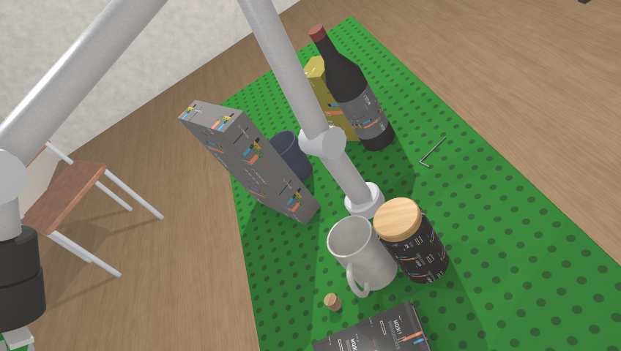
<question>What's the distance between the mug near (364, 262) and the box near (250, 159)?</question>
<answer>282 mm</answer>
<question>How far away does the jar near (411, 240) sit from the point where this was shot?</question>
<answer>636 mm</answer>
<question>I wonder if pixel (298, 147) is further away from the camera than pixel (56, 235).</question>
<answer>no</answer>
